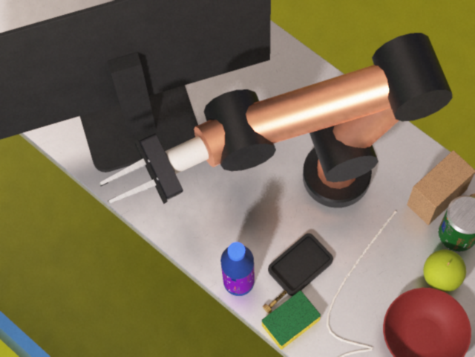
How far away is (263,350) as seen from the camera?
8.659 ft

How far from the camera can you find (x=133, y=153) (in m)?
2.056

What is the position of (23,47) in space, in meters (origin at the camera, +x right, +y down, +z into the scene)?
(-0.350, -0.213, 1.711)

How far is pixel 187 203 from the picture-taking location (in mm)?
2025

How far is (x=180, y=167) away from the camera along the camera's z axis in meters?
1.797

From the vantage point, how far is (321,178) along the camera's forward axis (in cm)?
199.0

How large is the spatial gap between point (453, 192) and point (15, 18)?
97.2 cm

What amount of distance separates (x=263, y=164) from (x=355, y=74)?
1.246 ft

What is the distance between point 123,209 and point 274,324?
1.231 feet

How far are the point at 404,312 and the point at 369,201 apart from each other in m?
0.230

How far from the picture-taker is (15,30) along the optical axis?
65.57 inches

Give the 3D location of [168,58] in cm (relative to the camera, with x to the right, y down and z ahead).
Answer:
(-12.5, -21.6, 188.9)

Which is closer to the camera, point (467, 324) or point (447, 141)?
point (467, 324)

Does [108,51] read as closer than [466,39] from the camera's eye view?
Yes

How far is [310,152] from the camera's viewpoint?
202.1 centimetres

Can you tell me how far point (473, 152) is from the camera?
111.38 inches

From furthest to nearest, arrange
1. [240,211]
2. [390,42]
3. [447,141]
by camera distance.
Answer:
[447,141]
[240,211]
[390,42]
